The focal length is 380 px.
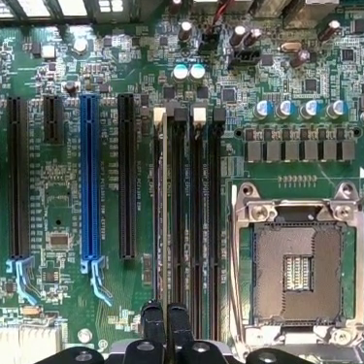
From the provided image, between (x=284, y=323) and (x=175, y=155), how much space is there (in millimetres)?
113

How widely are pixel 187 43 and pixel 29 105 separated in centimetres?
9.6

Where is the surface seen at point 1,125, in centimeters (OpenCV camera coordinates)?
(-10.3, -3.2, 20.8)

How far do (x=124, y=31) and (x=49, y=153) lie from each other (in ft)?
0.267

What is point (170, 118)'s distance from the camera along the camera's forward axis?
0.215m

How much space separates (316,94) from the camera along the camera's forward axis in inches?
8.99

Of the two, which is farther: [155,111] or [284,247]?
[284,247]

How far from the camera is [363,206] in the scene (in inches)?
8.97

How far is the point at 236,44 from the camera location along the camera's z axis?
222 millimetres

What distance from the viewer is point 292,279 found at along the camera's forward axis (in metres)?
0.221

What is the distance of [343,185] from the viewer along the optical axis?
8.96 inches

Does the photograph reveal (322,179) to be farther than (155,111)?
Yes

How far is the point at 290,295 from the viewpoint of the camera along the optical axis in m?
0.220

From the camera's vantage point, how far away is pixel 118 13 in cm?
20.7

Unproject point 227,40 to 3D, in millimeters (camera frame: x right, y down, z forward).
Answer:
(25, -79, 224)

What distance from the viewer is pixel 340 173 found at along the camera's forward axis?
0.228 m

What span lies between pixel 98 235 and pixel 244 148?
9.5cm

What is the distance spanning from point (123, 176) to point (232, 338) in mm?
110

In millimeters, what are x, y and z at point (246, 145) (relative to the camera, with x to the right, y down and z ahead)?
(35, -20, 220)

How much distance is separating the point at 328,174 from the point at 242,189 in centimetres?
4.9
